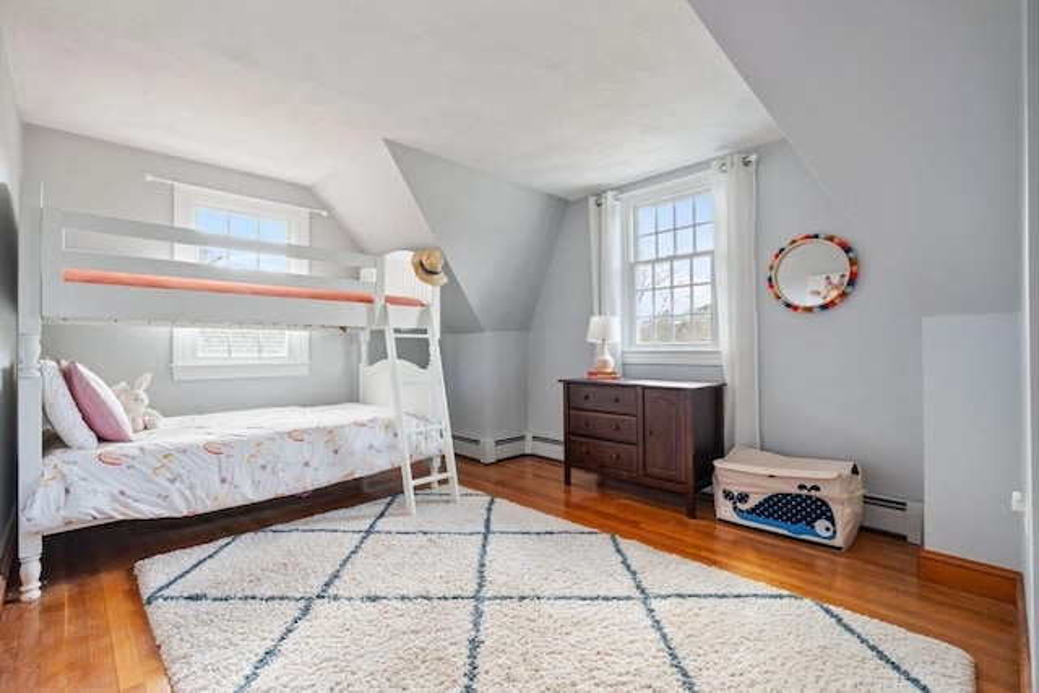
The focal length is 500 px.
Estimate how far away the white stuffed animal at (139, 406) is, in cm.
289.5
